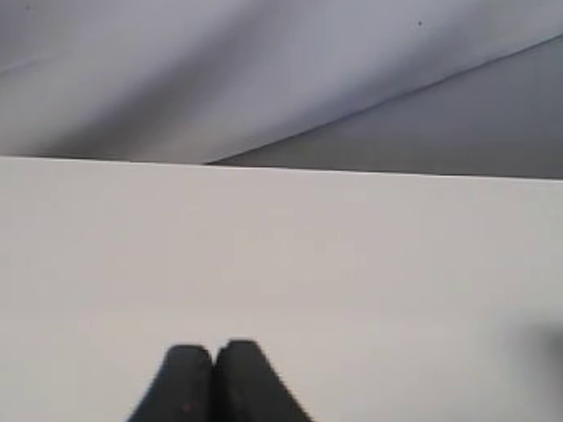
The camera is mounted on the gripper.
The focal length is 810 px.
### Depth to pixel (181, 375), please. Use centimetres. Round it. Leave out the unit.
10

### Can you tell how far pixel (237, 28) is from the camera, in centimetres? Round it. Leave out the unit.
90

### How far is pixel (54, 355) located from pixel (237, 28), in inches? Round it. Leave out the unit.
21

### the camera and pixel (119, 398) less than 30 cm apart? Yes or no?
no

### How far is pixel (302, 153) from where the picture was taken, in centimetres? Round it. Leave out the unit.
98

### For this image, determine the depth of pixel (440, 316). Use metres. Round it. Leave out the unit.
0.51

